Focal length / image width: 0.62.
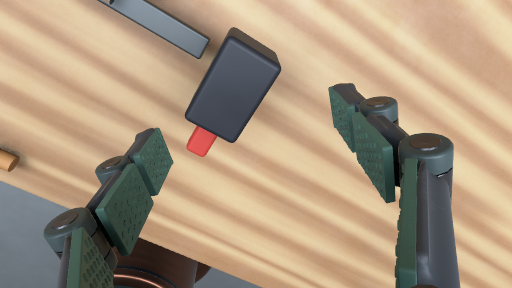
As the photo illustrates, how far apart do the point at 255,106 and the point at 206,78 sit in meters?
0.045

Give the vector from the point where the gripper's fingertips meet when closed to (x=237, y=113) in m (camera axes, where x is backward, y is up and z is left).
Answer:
(-0.096, 0.022, 0.010)

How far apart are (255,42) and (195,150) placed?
0.358ft

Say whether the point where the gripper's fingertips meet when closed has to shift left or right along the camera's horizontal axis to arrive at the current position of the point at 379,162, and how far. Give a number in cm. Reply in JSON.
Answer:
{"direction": "right", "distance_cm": 4.9}

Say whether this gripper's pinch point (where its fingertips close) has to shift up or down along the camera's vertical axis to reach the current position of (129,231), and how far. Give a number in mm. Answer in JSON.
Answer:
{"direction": "down", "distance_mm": 38}

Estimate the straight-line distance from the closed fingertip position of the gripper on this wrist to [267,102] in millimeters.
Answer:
219

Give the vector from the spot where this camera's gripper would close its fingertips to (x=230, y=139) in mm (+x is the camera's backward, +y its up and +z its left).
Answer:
(-107, 1, 17)

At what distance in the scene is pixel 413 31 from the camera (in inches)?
13.80

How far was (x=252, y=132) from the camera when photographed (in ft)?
1.316

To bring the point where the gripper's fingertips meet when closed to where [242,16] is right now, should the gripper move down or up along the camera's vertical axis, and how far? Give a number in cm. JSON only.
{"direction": "up", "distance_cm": 13.2}

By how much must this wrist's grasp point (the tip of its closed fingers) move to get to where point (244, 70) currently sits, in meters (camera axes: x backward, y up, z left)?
(-0.080, 0.054, 0.004)

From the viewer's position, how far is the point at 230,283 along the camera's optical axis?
1.577 meters

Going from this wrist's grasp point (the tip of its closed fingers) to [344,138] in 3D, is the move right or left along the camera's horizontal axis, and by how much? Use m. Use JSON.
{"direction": "right", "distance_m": 0.049}

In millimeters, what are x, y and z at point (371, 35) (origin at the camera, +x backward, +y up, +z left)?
(-352, 119, -126)

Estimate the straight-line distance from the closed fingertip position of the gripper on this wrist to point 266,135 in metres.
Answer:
0.234

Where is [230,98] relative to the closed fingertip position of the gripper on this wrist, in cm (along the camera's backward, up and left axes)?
(-9.0, 3.4, 1.6)

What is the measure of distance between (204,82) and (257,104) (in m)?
0.046

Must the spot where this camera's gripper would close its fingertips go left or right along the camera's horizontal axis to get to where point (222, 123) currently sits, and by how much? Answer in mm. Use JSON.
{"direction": "left", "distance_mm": 23}

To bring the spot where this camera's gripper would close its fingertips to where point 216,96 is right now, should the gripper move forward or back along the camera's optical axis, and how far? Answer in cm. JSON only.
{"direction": "forward", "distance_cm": 8.9}

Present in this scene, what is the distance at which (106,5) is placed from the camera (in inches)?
12.21
